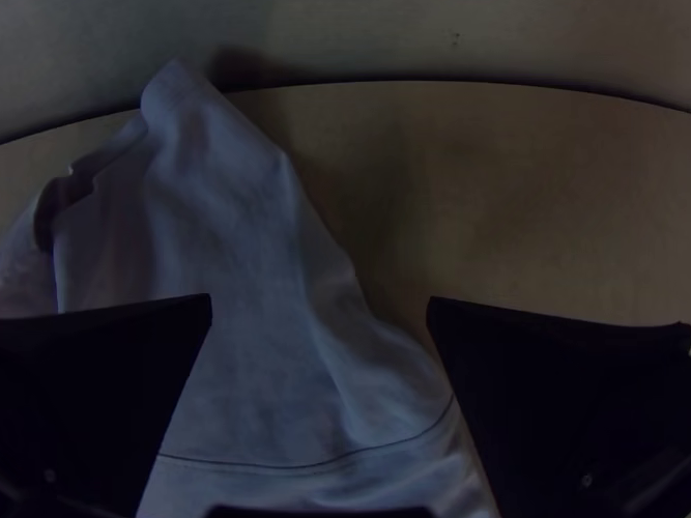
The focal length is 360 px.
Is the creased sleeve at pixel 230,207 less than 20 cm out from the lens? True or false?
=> true
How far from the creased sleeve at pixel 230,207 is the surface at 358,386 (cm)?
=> Close to 8.8 cm.
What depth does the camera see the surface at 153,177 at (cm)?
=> It's 14.0 cm away.
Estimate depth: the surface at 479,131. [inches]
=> I'd estimate 6.1 in.
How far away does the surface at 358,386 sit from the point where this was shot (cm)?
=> Looks like 13.0 cm.
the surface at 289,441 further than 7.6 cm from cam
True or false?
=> true
